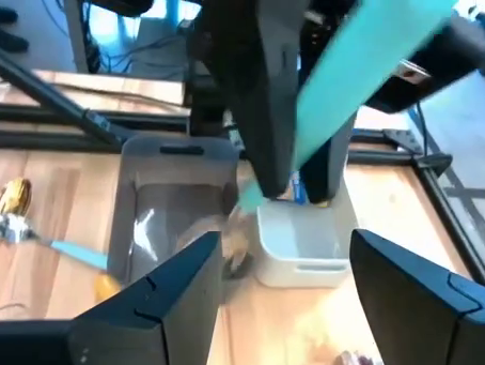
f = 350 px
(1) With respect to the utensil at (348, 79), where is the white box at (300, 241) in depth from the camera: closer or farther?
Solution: farther
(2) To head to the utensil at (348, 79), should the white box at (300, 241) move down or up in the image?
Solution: up
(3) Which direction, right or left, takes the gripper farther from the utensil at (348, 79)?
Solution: left
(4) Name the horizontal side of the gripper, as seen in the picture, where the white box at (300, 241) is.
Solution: right
